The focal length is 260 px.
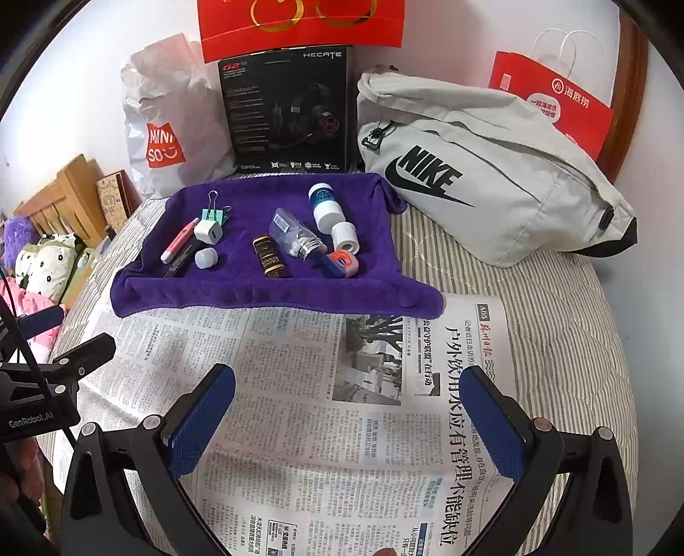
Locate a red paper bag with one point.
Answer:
[552,102]

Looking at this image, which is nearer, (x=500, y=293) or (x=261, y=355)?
(x=261, y=355)

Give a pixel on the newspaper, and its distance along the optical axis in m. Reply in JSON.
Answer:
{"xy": [325, 406], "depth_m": 0.211}

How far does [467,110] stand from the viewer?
0.261 m

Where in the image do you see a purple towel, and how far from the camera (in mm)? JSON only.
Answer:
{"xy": [265, 291], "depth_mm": 250}

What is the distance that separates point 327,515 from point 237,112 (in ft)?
1.778

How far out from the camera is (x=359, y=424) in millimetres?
201

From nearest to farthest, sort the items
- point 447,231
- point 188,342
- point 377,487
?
point 377,487, point 188,342, point 447,231

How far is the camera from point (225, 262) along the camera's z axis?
0.998ft

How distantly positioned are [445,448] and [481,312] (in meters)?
0.145

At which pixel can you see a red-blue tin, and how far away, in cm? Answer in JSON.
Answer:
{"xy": [342, 264], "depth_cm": 27.6}

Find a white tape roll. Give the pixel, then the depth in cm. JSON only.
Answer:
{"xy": [344, 236], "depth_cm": 29.2}

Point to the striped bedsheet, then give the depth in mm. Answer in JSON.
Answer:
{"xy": [569, 325], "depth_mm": 257}

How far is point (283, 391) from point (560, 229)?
1.095 feet

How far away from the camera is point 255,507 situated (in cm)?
14.7

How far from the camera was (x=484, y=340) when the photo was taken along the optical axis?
239 mm

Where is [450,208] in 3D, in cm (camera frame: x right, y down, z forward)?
(13.0, -10.5, 30.2)

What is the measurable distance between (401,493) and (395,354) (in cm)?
12.8

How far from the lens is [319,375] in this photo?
22.9cm

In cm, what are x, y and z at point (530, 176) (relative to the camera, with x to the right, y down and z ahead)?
(19.5, -12.2, 21.1)

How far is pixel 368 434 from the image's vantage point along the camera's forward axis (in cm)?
19.5

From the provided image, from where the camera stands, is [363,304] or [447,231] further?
[447,231]

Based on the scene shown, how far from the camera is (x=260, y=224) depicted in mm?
346
